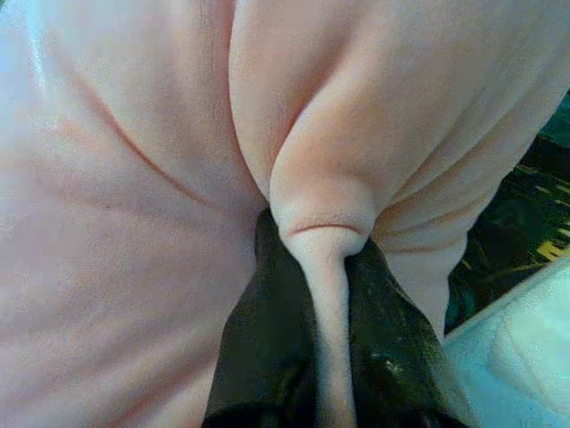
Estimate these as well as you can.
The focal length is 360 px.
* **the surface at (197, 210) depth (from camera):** 4 inches
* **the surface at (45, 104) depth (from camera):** 3 inches
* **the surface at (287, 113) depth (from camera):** 3 inches
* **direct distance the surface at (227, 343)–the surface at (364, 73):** 2 inches
